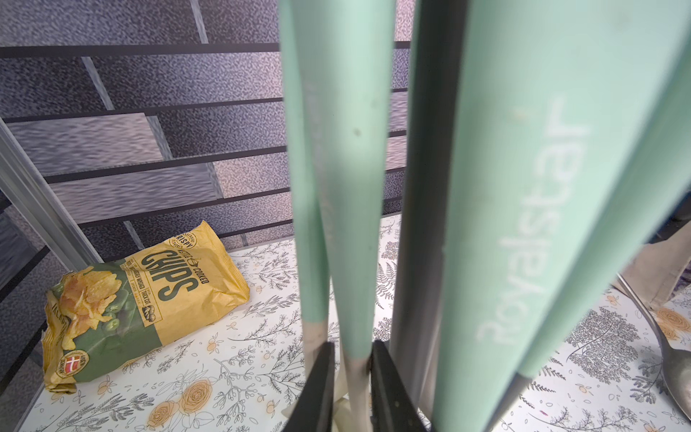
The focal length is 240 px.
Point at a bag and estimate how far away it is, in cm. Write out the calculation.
Pixel: (123, 306)
Edge pixels: (109, 262), (153, 349)
Span in the image = √((153 - 109)² + (349 - 262)²) = 97 px
Real span ≈ 15.2 cm
Depth = focal length · real span / span in the image = 240 · 15.2 / 97 = 37.6 cm
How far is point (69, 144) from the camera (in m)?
0.411
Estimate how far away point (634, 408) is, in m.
0.308
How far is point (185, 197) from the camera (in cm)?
51.1
